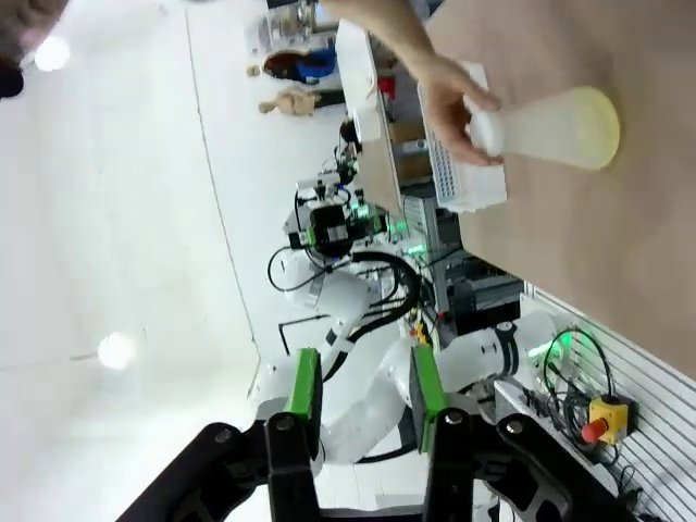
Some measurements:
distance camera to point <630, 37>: 29.0 cm
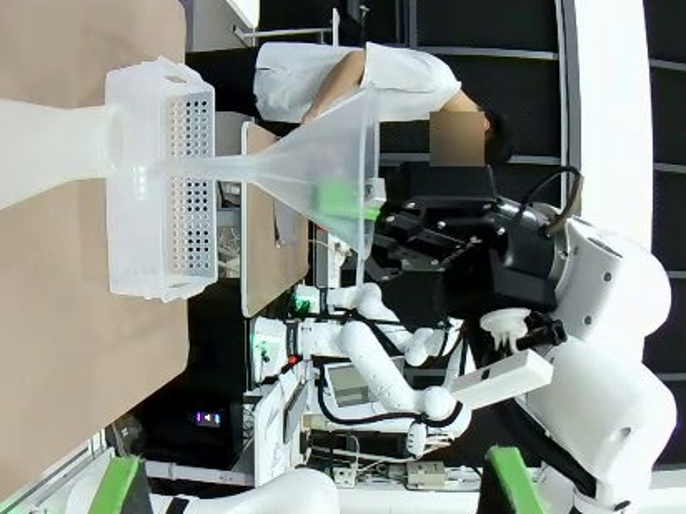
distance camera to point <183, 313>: 92.9 cm
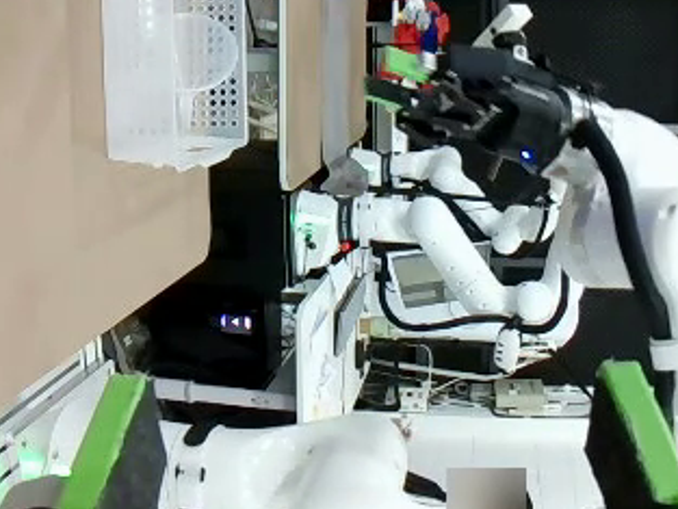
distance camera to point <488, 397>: 480.3 cm
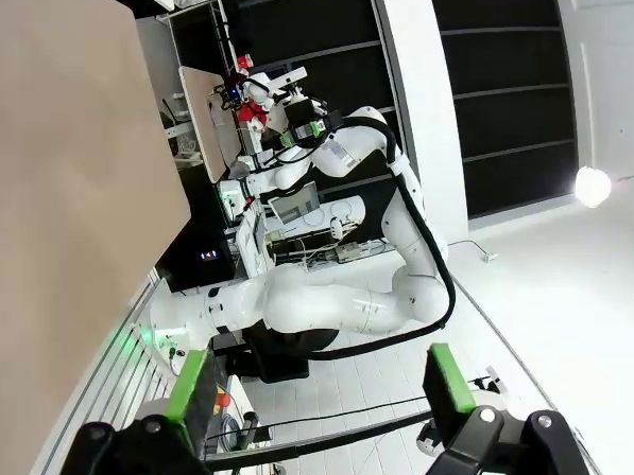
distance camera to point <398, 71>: 423.7 cm
